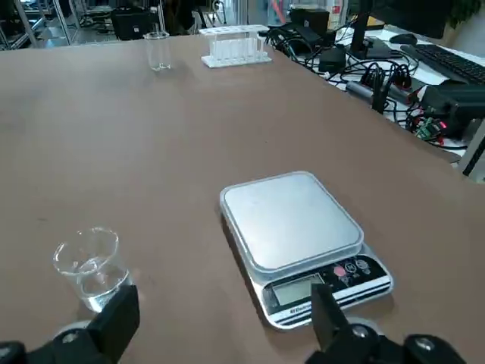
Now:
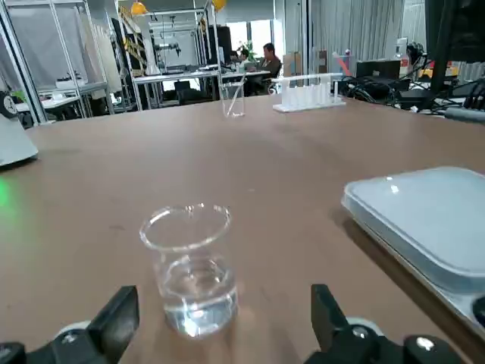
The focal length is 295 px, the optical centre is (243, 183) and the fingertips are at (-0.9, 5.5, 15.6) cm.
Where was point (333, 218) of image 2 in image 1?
[216, 211]
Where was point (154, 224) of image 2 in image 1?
[62, 250]
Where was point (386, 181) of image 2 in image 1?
[252, 188]
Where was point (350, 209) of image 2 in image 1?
[222, 210]
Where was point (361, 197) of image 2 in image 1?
[228, 203]
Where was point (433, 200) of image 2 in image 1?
[275, 208]
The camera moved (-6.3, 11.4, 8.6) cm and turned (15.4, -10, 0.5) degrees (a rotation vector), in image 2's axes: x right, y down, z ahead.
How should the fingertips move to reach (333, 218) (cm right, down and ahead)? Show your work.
Match in image 1: (216, 211)
Lens distortion: small
Without the rotation = (216, 211) rotated by (-15.4, 10, -0.5) degrees = (268, 295)
Shift in y = 295 - 218 = 77 px
Pixels from centre = 295 - 183 = 112 px
Depth = (focal length × move down - pixels from centre × move ahead) / shift = (295 × 11.4 - 112 × 8.6) / 77 = (3363 - 963.2) / 77 = 2399.8 / 77 = 31.2 cm
Right of the camera = (x - centre x) × depth / focal length = (333 - 243) × 31.2 / 295 = 9.5 cm
Down from the camera = (y - centre y) × depth / focal length = (218 - 183) × 31.2 / 295 = 3.7 cm
From the fingertips = (right, down, depth) - fingertips = (9.5, 3.7, 31.2) - (-0.9, 5.5, 15.6) = (10.4, -1.8, 15.6) cm
If I closed now, would that point be between the fingertips? no
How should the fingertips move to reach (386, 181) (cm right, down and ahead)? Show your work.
Match in image 1: (252, 188)
Lens distortion: small
Without the rotation = (252, 188) rotated by (-15.4, 10, -0.5) degrees = (307, 271)
Shift in y = 271 - 181 = 90 px
Pixels from centre = 271 - 183 = 88 px
Depth = (focal length × move down - pixels from centre × move ahead) / shift = (295 × 11.4 - 88 × 8.6) / 90 = (3363 - 756.8) / 90 = 2606.2 / 90 = 29.0 cm
Right of the camera ≈ 14.2 cm
Down from the camera ≈ -0.2 cm
From the fingertips = (right, down, depth) - fingertips = (14.2, -0.2, 29.0) - (-0.9, 5.5, 15.6) = (15.1, -5.7, 13.4) cm
If I closed now, would that point be between the fingertips? no
